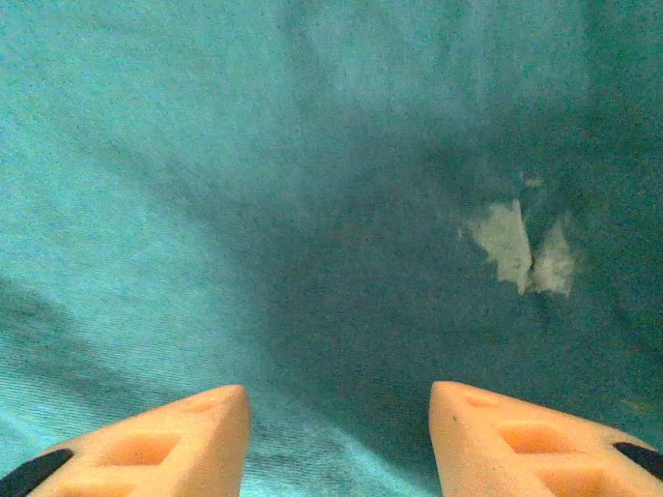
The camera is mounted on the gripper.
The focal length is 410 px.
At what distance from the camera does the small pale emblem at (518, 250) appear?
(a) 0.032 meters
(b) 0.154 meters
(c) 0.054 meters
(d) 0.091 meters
d

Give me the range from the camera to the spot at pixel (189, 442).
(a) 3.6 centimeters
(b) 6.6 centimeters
b

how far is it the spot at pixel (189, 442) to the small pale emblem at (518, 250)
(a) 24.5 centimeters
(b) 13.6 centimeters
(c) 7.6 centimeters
c

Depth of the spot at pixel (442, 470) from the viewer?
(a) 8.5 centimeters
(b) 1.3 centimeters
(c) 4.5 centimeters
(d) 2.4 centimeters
a

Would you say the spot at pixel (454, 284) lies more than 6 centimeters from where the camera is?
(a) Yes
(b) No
a

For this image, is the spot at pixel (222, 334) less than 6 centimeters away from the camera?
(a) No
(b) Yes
a

